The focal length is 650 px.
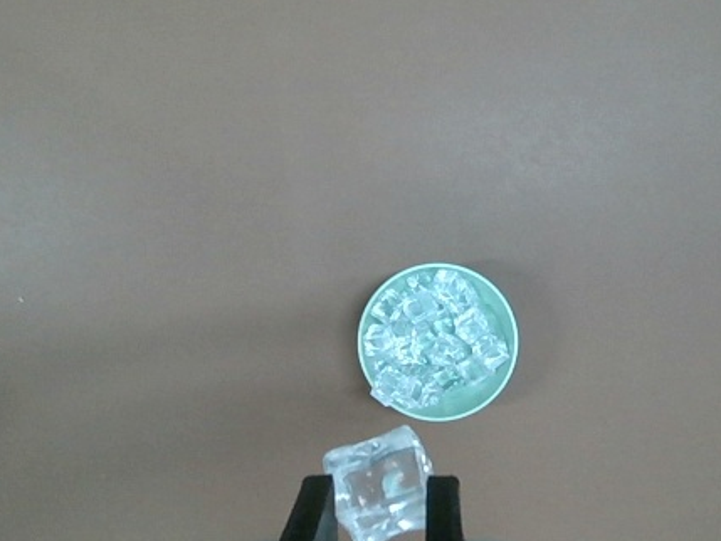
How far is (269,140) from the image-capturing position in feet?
1.96

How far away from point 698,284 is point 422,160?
27.3cm

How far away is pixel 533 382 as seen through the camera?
0.59 m

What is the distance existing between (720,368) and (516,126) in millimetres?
289

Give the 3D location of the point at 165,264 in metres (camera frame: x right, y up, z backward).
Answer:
(-0.178, 0.005, -0.618)

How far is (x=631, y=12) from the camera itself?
548 mm

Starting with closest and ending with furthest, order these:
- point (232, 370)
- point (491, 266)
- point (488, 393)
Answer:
point (488, 393) → point (491, 266) → point (232, 370)

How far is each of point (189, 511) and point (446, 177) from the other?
1.313 ft

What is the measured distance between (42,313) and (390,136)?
0.36 metres

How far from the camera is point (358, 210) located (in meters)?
0.59

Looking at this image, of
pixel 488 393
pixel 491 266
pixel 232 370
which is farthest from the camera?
pixel 232 370

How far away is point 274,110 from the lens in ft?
1.95

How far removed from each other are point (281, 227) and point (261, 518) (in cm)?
27.8

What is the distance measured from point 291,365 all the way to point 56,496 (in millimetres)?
267

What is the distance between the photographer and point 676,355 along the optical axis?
568mm

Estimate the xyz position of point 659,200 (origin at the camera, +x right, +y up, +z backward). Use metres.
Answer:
(0.267, 0.063, -0.558)

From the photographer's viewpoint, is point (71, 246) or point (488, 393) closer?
point (488, 393)

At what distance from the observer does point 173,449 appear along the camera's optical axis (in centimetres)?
63.3

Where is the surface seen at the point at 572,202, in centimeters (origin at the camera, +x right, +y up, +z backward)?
(19.0, 6.1, -56.8)

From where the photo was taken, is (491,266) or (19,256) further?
(19,256)

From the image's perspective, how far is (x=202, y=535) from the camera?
638 mm

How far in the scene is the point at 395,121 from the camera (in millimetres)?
582

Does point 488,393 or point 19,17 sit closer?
point 488,393
